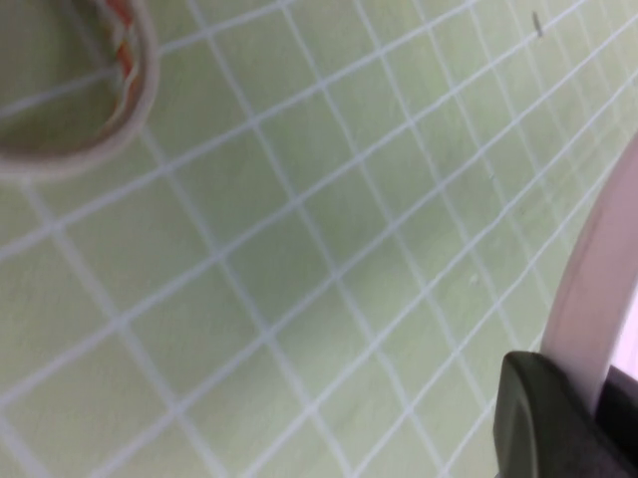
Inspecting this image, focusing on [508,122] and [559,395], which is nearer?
[559,395]

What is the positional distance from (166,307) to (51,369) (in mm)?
44

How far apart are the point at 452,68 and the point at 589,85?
0.543 feet

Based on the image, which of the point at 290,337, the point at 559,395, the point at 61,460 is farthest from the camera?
the point at 290,337

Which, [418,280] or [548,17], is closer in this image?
[418,280]

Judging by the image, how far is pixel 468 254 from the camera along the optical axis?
0.338 metres

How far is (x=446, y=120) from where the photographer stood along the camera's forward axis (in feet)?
1.128

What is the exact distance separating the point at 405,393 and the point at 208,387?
10.7cm

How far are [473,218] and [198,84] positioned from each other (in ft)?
0.583

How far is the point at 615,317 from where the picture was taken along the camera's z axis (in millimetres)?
94

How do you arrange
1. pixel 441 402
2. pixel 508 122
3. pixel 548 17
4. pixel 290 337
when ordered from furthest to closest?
pixel 548 17 > pixel 508 122 > pixel 441 402 > pixel 290 337

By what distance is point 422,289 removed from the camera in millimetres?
311

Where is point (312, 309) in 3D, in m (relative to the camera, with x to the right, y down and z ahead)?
(-0.001, 0.027, 0.264)

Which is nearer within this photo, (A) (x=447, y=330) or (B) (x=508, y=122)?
(A) (x=447, y=330)

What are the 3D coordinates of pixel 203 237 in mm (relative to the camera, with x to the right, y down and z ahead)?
(-44, -4, 236)

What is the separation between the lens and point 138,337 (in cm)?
21.4

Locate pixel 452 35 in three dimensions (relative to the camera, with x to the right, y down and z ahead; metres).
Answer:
(0.081, -0.126, 0.359)

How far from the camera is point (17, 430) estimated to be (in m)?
0.186

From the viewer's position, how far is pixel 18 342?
0.624 ft

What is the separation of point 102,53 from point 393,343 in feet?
0.588

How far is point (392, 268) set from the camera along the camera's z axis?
0.982 ft

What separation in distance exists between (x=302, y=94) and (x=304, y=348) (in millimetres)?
116

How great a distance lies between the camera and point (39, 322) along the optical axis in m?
0.195
